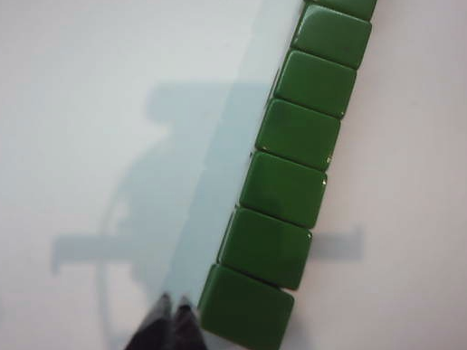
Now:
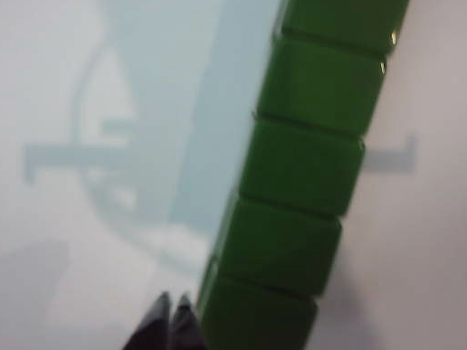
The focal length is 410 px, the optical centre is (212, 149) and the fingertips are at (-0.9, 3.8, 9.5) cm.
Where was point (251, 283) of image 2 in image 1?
[245, 274]
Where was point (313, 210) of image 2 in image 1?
[292, 221]
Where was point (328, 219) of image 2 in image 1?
[302, 227]
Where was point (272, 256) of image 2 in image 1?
[261, 254]
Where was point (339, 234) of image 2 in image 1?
[310, 243]
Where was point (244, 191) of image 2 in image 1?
[243, 201]
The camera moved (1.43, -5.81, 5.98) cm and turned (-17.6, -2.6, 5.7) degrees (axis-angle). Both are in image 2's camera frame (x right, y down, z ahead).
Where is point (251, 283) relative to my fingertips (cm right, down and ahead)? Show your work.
Match in image 1: (245, 274)
Lens distortion: small
With the camera's turn undone = (245, 274) rotated by (17.6, 2.6, -5.7) degrees = (268, 140)
Shift in y = 140 - 283 = -143 px
Pixels from centre = 140 - 149 = -9 px
Depth = (focal length × move down - pixels from centre × move ahead) / shift = (410 × (-5.81) - (-9) × 5.98) / (-143) = (-2382.1 - (-53.82)) / (-143) = -2328.28 / (-143) = 16.3 cm
Right of the camera = (x - centre x) × depth / focal length = (251 - 212) × 16.3 / 410 = 1.6 cm
Down from the camera = (y - centre y) × depth / focal length = (283 - 149) × 16.3 / 410 = 5.3 cm
From the fingertips = (right, down, depth) - fingertips = (1.6, 5.3, 16.3) - (-0.9, 3.8, 9.5) = (2.5, 1.5, 6.8) cm
Would the fingertips close on that exact spot? no
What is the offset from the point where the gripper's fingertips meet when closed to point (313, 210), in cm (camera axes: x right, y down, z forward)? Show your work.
Match in image 1: (292, 221)
Lens distortion: small
With the camera's turn undone = (292, 221) rotated by (17.6, 2.6, -5.7) degrees = (312, 85)
Shift in y = 85 - 210 = -125 px
Pixels from centre = 85 - 149 = -64 px
Depth = (focal length × move down - pixels from centre × move ahead) / shift = (410 × (-5.81) - (-64) × 5.98) / (-125) = (-2382.1 - (-382.72)) / (-125) = -1999.38 / (-125) = 16.0 cm
Right of the camera = (x - centre x) × depth / focal length = (313 - 212) × 16.0 / 410 = 3.9 cm
Down from the camera = (y - centre y) × depth / focal length = (210 - 149) × 16.0 / 410 = 2.4 cm
From the fingertips = (right, down, depth) - fingertips = (3.9, 2.4, 16.0) - (-0.9, 3.8, 9.5) = (4.8, -1.4, 6.5) cm
Would the fingertips close on that exact spot? no
